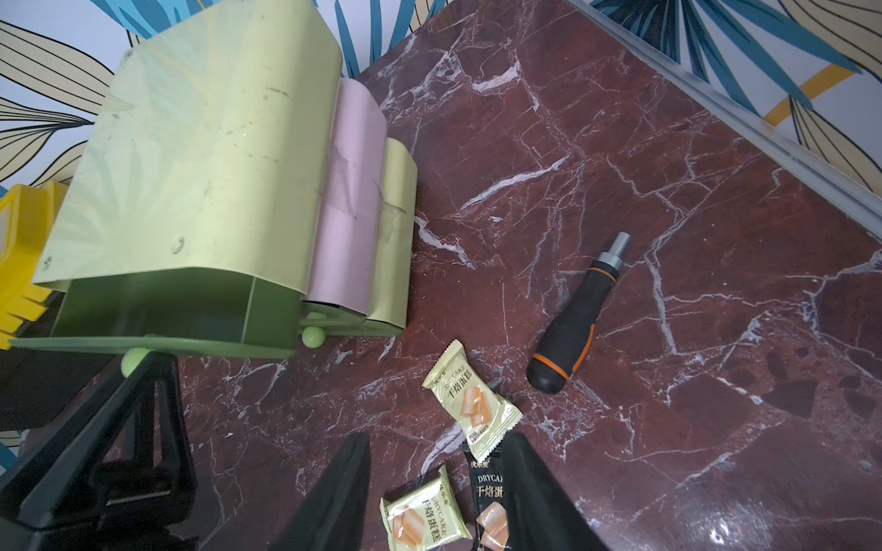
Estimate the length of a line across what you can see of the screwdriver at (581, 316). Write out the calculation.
Actual span ≈ 15.2 cm
Opposite edges: (537, 389), (629, 240)
Apparent span = √((629 - 537)² + (389 - 240)²) = 175 px
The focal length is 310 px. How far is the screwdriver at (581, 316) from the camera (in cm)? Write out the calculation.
Depth = focal length × actual span / apparent span = 310 × 15.2 / 175 = 26.9 cm
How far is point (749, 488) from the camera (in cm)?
21.9
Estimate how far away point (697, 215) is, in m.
0.28
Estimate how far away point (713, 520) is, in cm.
22.0
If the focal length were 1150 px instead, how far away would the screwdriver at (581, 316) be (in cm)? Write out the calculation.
Depth = focal length × actual span / apparent span = 1150 × 15.2 / 175 = 99.9 cm
